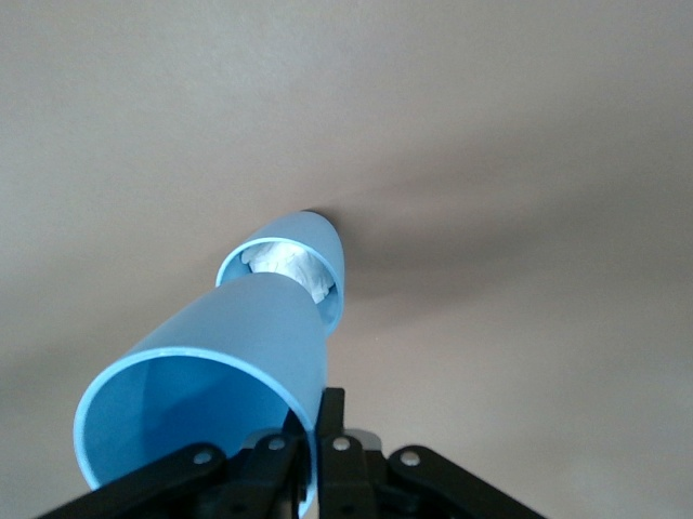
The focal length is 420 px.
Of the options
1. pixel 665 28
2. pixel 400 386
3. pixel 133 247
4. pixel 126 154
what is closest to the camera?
pixel 665 28

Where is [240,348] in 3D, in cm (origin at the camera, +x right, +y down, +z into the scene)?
(-3.1, 2.5, 11.8)

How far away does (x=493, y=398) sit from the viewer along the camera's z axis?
0.395 metres

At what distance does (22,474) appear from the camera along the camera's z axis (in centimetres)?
46.8

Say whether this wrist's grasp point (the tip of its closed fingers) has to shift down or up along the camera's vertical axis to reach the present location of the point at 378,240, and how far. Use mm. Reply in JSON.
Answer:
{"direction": "up", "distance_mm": 77}

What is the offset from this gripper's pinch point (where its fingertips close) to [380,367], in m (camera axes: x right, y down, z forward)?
(0.040, 0.039, 0.226)

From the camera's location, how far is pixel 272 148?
0.322m

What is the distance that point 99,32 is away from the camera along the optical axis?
29.9 cm

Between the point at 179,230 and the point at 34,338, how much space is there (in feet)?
0.643

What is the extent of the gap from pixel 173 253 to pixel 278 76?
0.563 ft

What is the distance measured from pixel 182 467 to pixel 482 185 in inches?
11.17

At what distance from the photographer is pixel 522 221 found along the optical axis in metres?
0.330

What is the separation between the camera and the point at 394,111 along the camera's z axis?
12.08 inches

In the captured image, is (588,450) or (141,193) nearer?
(141,193)

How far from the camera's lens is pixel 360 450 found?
115 millimetres

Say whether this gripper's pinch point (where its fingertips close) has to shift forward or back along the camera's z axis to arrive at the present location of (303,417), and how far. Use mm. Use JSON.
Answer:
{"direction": "back", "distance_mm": 40}

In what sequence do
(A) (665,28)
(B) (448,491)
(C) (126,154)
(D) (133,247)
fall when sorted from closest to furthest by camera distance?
(B) (448,491)
(A) (665,28)
(C) (126,154)
(D) (133,247)

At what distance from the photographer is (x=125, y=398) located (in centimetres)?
14.1

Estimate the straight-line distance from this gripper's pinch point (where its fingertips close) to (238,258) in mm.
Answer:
114

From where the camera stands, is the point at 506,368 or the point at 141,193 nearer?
the point at 141,193

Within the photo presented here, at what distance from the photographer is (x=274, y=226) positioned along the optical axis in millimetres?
277

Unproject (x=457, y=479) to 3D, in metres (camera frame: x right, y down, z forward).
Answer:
(0.026, 0.053, 0.101)

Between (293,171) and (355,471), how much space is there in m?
0.259

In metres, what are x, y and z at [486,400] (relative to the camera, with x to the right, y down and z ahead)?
(0.130, 0.133, 0.396)

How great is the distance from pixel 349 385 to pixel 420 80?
27.3 cm

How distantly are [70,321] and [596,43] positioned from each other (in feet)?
1.602

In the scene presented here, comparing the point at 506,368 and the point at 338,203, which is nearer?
the point at 338,203
